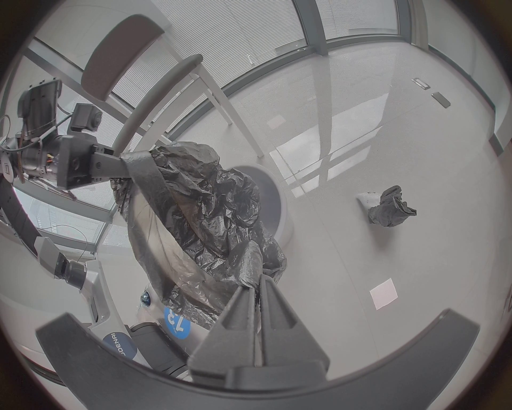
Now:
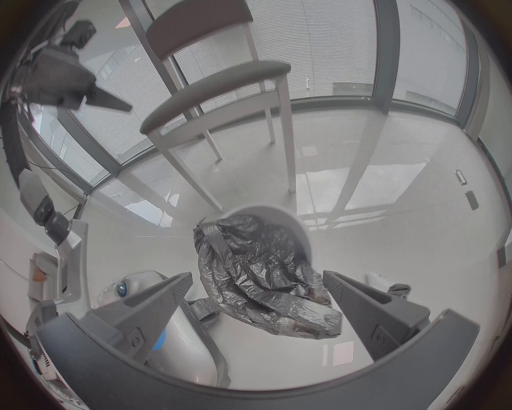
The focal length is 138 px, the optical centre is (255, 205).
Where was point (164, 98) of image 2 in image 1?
[118, 129]
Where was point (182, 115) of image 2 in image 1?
[136, 134]
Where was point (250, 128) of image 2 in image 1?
[207, 122]
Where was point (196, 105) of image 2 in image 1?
[144, 120]
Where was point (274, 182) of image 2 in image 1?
[244, 156]
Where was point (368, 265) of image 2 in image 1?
[356, 190]
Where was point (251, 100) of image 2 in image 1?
[184, 95]
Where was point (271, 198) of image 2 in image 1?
hidden
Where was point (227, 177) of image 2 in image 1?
hidden
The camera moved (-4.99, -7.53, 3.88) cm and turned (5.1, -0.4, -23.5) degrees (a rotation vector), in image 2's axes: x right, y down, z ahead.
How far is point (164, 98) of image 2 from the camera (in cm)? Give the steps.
Same point in image 1: (118, 129)
Lens distortion: too large to triangulate
Depth by eye ≈ 78.1 cm
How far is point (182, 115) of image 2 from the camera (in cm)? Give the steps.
Same point in image 1: (136, 134)
Lens distortion: too large to triangulate
Depth by eye ≈ 24.5 cm
